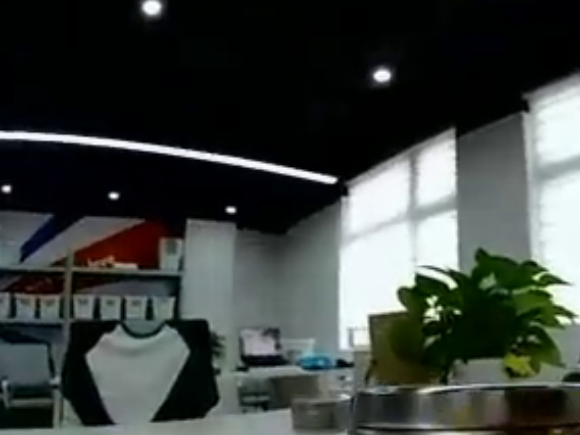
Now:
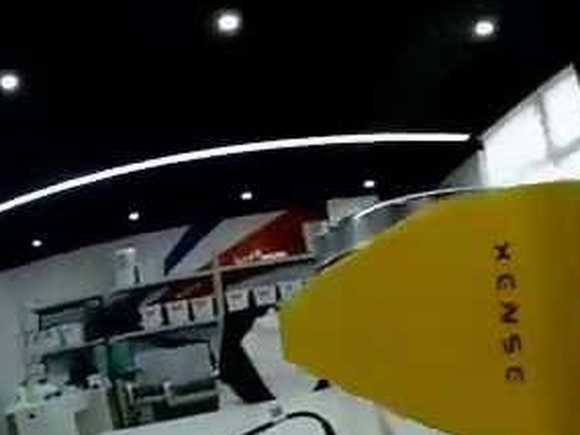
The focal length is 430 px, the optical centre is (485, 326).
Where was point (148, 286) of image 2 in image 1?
[3, 270]
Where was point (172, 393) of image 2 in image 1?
[9, 394]
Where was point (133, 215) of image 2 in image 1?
[6, 188]
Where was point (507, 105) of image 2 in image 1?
[381, 156]
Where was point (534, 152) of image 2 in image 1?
[395, 207]
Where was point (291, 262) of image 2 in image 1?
[141, 276]
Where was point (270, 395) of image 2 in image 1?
[109, 419]
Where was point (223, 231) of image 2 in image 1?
[83, 229]
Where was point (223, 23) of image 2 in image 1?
[148, 7]
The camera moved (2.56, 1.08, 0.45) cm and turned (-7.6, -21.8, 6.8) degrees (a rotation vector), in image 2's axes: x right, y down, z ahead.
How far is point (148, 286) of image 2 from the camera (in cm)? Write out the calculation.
In image 1: (3, 270)
Lens distortion: too large to triangulate
Estimated depth ≈ 385.7 cm
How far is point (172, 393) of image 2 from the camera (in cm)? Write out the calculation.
In image 1: (9, 394)
Lens distortion: too large to triangulate
Estimated depth ≈ 318.0 cm
